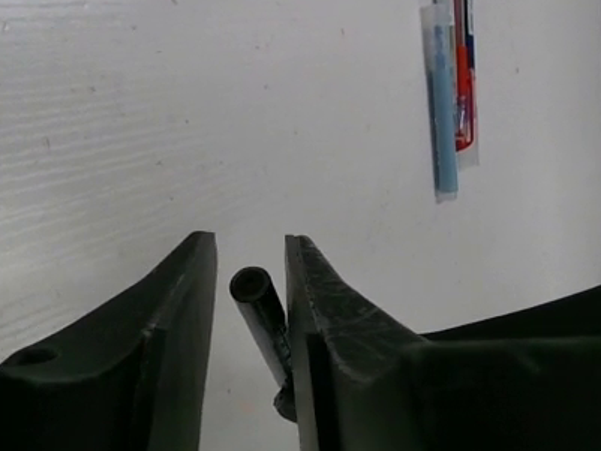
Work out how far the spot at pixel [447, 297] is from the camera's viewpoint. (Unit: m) 0.39 m.
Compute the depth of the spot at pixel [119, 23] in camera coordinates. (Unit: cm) 21 cm.
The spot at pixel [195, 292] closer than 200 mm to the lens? Yep.
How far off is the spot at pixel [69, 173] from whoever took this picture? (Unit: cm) 20 cm.
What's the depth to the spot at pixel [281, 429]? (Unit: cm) 29 cm.
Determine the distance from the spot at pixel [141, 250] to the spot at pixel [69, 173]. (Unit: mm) 42 mm.
